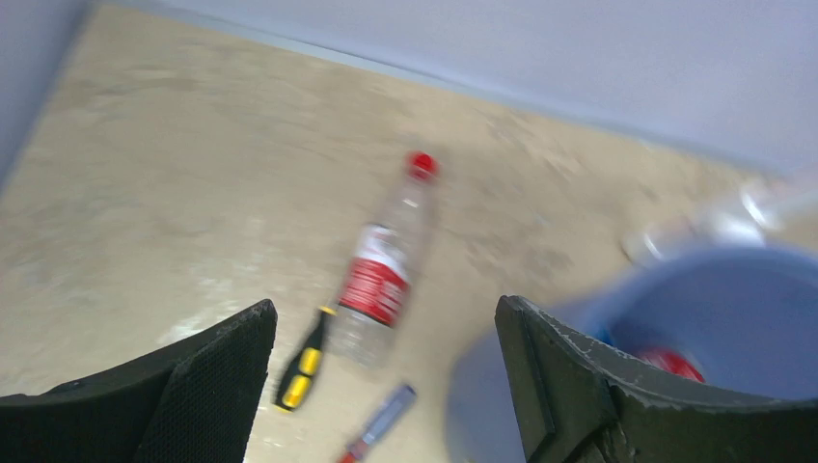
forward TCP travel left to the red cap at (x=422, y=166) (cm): 29
